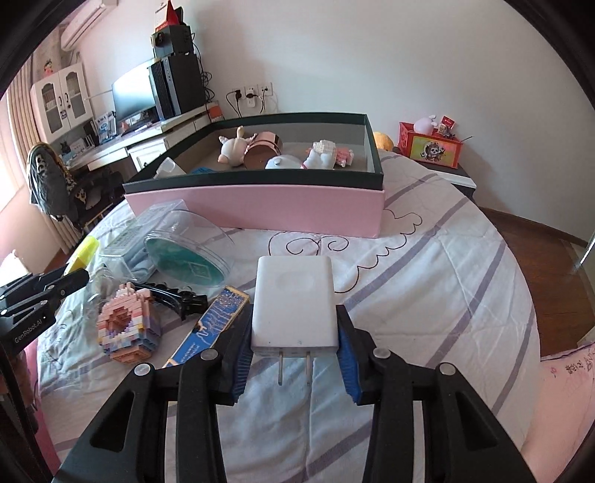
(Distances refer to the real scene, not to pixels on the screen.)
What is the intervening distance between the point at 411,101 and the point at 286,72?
2.336ft

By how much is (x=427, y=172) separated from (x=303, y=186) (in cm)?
20.7

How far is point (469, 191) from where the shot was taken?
0.854m

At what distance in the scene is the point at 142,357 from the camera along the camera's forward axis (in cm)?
12.1

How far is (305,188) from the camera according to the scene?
0.168 m

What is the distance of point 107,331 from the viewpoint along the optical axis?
11.5 centimetres

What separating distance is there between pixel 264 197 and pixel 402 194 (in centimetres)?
15.1

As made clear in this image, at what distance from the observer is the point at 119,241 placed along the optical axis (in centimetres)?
16.2

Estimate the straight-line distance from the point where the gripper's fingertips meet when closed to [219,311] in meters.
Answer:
0.048

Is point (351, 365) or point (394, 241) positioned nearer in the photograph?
point (351, 365)

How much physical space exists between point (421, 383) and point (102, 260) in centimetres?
24.2

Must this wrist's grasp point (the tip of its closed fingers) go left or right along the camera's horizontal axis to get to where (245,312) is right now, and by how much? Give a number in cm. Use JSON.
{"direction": "left", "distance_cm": 2.3}

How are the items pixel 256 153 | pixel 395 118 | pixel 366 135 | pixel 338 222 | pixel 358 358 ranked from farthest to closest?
pixel 395 118, pixel 366 135, pixel 256 153, pixel 338 222, pixel 358 358

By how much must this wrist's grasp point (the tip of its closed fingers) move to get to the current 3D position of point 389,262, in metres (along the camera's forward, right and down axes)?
(0.035, 0.072, -0.031)

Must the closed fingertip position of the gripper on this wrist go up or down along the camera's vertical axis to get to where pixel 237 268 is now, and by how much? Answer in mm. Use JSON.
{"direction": "up", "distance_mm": 26}

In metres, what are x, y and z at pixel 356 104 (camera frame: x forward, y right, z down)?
(1.042, 0.349, -0.833)

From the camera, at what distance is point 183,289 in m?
0.161

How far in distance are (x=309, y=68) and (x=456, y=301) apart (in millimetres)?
1323

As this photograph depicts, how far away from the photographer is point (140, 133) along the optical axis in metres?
0.849

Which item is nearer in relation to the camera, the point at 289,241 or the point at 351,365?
the point at 351,365

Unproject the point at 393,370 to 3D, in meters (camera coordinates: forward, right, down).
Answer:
(0.065, 0.034, 0.039)

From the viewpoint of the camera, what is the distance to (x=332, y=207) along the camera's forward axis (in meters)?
0.175

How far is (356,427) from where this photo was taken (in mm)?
89

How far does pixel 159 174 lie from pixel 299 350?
10.31 inches

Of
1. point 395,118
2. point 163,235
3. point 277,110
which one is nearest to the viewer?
point 163,235

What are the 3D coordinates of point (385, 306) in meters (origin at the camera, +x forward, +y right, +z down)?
(0.138, 0.060, 0.034)

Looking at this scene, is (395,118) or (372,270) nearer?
(372,270)
